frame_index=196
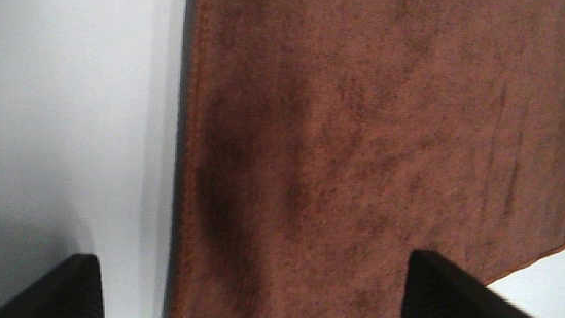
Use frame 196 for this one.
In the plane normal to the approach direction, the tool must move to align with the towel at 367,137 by 45 millimeters to the right and 12 millimeters up.
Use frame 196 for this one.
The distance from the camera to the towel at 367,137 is 189 millimeters.
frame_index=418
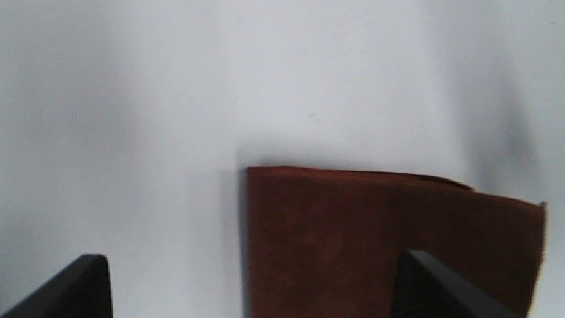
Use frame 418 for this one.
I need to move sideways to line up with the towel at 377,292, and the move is 74 millimeters to the right.
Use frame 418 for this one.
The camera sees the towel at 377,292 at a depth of 293 millimeters.
